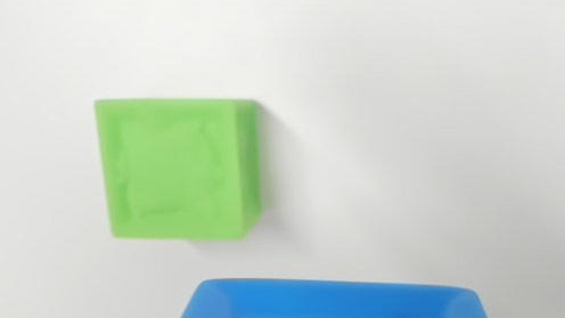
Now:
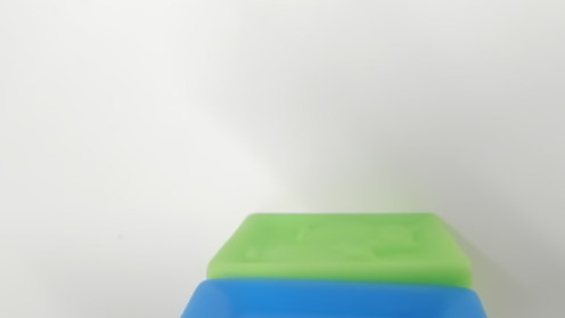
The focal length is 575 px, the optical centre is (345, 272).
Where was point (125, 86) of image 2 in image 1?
[65, 20]
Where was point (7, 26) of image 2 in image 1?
out of view
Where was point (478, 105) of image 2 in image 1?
[273, 31]
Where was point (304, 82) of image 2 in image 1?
[169, 17]
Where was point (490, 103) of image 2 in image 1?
[279, 30]
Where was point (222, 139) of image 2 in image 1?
[123, 52]
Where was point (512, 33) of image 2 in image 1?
out of view
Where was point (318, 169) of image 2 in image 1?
[181, 71]
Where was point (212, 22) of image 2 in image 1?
out of view
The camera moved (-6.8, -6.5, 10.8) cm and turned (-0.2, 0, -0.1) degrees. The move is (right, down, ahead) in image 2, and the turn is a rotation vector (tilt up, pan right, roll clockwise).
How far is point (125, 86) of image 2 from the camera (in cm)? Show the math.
Same point in image 1: (65, 20)
Lens distortion: small
Without the rotation = (65, 20) rotated by (0.2, 0, 0.1) degrees = (65, 17)
Disparity in y = 17 - 86 = -69 px
Pixels from centre = 17 - 272 = -255 px
Depth = (focal length · move down - pixels from centre · move ahead) / disparity = (575 · (-6.5) - (-255) · 10.8) / (-69) = (-3737.5 - (-2754)) / (-69) = -983.5 / (-69) = 14.3 cm
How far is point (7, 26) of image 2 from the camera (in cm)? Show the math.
Same point in image 1: out of view, so can't triangulate
Depth ≈ 14.7 cm
